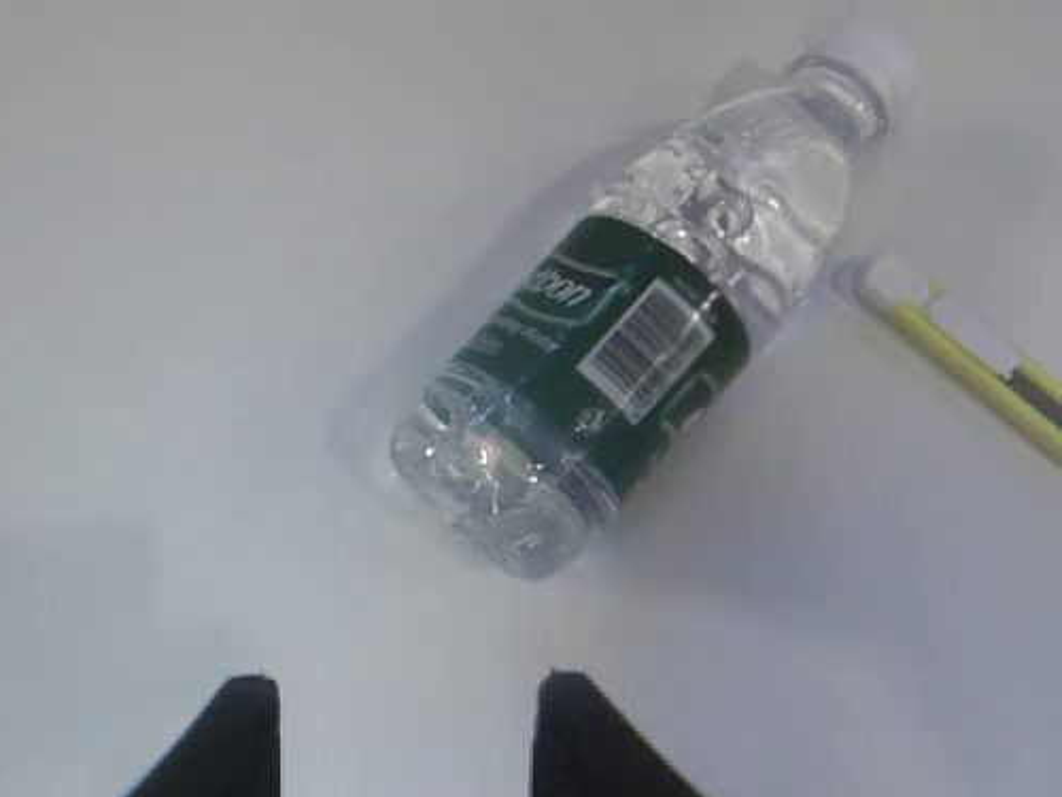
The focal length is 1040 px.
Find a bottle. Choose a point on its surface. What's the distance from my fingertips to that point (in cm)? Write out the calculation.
Where the fingertips would meet: pixel (404, 751), depth ~ 12.0 cm
Bottle: pixel (678, 275), depth ~ 26.1 cm
Forward = object depth - fingertip depth = 26.1 - 12.0 = 14.1 cm
Right of the fingertips ~ 7.1 cm
Down from the fingertips ~ -8.2 cm
Distance = sqrt(forward**2 + right**2 + down**2) = sqrt(14.1**2 + 7.1**2 + (-8.2)**2) = 17.8 cm
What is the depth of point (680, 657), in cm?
29.5
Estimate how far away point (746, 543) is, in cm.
30.1
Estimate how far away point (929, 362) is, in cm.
30.9
